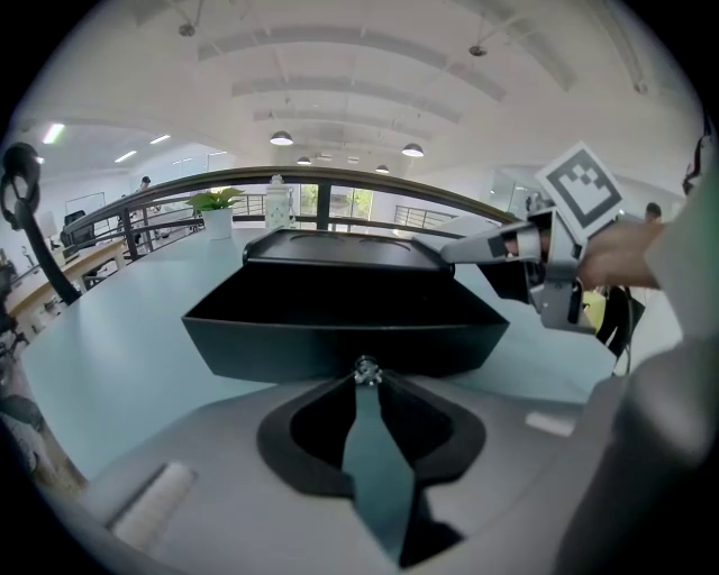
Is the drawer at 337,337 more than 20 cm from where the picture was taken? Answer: no
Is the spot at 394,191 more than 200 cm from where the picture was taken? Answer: no
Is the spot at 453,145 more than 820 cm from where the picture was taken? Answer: no
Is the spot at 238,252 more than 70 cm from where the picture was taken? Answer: no
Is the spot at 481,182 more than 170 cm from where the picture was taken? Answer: yes
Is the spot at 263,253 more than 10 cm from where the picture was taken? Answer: yes
